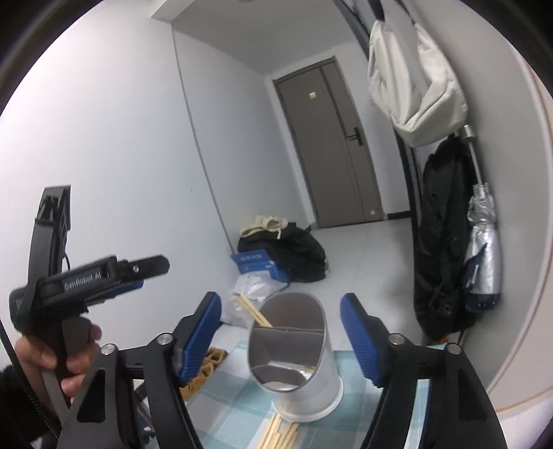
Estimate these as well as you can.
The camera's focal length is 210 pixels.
What is the depth separation between the spot at (x=195, y=157) and the spot at (x=295, y=93), the farther of the two?
Answer:
0.88 meters
Are the camera and the spot at (x=270, y=270) less than 2 meters apart?
Answer:
yes
Can you tell how far the spot at (x=306, y=228) is from the camera?
Answer:
2.59 meters
Tell me if the spot at (x=146, y=333) is nearer to the camera than 2.1 meters.
Answer:
yes
What distance separates the spot at (x=219, y=68) from the camera?
Answer:
1.45 meters
Tell me the distance from the camera to the spot at (x=339, y=227).
Answer:
2.50 meters
I'm wondering how far the spot at (x=295, y=93) is from the spot at (x=219, y=68).
Answer:
1.02 meters
